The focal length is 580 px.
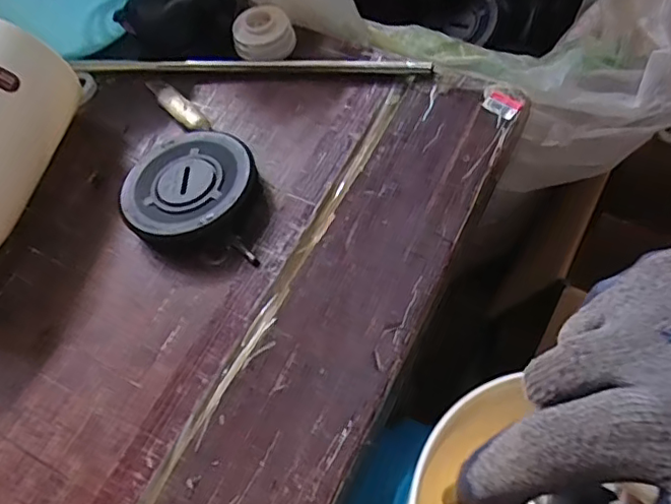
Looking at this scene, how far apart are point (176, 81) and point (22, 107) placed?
16.9 centimetres

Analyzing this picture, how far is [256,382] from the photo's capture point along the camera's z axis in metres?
0.496

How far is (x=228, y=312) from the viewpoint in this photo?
52.9cm

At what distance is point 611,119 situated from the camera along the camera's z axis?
0.665m

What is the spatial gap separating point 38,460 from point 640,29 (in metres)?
0.774

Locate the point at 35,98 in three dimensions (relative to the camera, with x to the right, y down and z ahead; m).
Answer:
(-0.285, -0.146, 0.573)

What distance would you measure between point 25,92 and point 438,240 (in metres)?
0.410

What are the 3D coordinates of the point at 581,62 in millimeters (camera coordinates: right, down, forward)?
(295, -227, 685)

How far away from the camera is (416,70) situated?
0.646 metres

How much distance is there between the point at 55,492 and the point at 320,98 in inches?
17.69

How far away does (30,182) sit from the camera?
0.605m

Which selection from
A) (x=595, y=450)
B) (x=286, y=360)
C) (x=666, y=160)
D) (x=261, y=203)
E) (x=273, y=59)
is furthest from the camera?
(x=666, y=160)

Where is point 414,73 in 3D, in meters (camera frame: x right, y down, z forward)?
(0.088, -0.198, 0.646)

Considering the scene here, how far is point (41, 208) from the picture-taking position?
623 mm

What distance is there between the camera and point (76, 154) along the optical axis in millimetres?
651

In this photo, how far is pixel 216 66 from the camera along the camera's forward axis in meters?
0.676

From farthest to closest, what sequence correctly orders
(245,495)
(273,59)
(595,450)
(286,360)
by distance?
1. (273,59)
2. (286,360)
3. (245,495)
4. (595,450)

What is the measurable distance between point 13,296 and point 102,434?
176 millimetres

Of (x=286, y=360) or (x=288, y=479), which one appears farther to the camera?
(x=286, y=360)

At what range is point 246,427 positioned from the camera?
47.8cm

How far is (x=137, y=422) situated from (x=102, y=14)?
476 millimetres

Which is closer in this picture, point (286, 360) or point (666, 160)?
point (286, 360)

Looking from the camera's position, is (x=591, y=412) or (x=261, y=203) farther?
(x=261, y=203)
